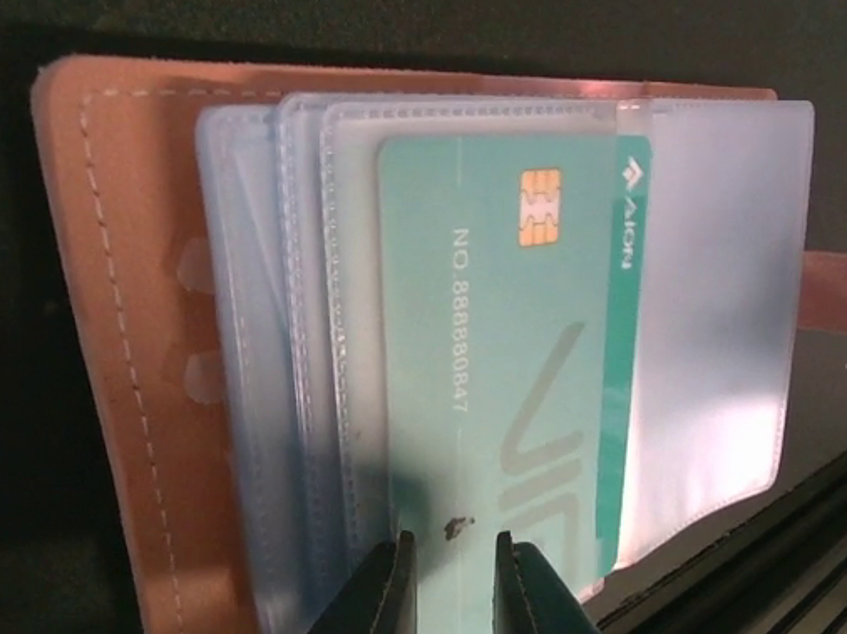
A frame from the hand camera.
**Question:** With pixel x growing to the right, is the x of the teal credit card near column 511, row 235 minus the x of the wallet near column 112, row 117 positive or negative?
**Answer:** positive

**Question:** In a pixel editor, which arrow, left or right, would you hold to drag a marker placed on the wallet near column 112, row 117 over to the teal credit card near column 511, row 235?
**Answer:** right

